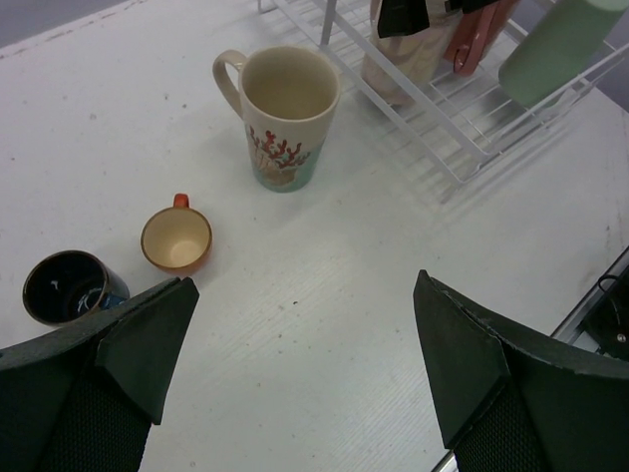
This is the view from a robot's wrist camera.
the light green cup at (561, 43) depth from viewpoint ... 42.2 centimetres.
the spot at (408, 314) distance from viewpoint ... 41.8 centimetres.
the small dark blue cup at (67, 287) observed depth ... 34.5 centimetres.
the spot at (339, 383) distance from lens ... 38.3 centimetres.
the small dark blue cup at (67, 287) distance from the light green cup at (561, 43) ... 56.2 centimetres.
the spot at (350, 244) range from camera ... 44.3 centimetres.
the spot at (233, 102) distance to camera ... 41.4 centimetres.
distance between the spot at (598, 88) and the spot at (480, 190) ... 33.6 centimetres.
